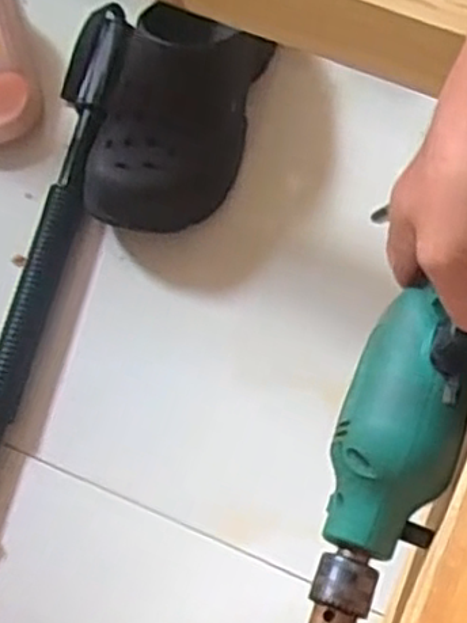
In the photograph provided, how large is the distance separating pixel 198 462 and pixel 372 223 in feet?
0.798

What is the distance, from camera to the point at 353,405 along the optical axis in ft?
1.384

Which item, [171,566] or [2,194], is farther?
[2,194]

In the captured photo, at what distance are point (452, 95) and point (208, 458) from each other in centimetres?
42.0

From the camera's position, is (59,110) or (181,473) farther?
(59,110)

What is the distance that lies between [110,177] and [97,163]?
0.021 metres

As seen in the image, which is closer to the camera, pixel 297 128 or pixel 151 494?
pixel 151 494

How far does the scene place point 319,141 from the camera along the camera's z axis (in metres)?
0.741

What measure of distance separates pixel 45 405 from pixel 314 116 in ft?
1.079

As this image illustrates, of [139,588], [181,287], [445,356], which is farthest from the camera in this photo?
[181,287]

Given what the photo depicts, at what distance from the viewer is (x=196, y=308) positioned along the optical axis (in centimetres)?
71.0

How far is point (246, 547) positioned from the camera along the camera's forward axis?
2.102 feet

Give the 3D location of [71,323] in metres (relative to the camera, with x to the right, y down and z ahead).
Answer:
(-0.131, 0.010, 0.709)

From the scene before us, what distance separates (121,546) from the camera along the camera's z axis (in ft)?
2.127

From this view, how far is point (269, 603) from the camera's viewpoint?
2.056ft

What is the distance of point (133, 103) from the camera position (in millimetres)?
678

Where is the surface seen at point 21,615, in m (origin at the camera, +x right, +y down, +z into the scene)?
(-0.153, 0.220, 0.629)

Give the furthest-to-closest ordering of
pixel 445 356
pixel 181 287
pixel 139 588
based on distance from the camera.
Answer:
pixel 181 287 → pixel 139 588 → pixel 445 356

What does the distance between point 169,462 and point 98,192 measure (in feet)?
0.703

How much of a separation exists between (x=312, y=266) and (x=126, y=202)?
16.3 cm

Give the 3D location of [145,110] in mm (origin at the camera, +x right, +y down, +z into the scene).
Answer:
(-68, -156, 681)

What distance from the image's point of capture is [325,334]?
0.698 meters

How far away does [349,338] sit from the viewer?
696 millimetres
